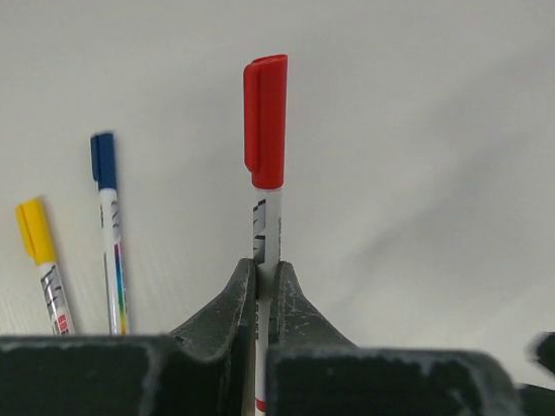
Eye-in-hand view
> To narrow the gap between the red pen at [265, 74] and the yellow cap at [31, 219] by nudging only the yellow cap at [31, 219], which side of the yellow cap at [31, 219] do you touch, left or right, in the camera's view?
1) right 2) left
2
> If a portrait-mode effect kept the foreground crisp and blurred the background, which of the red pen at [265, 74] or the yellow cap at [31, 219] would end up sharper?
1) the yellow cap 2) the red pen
2
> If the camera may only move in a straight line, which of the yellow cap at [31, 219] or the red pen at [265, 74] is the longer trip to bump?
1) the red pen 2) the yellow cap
2
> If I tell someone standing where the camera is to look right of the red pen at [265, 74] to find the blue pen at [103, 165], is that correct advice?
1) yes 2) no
2
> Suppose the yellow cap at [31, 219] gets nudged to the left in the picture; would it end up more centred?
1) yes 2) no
2
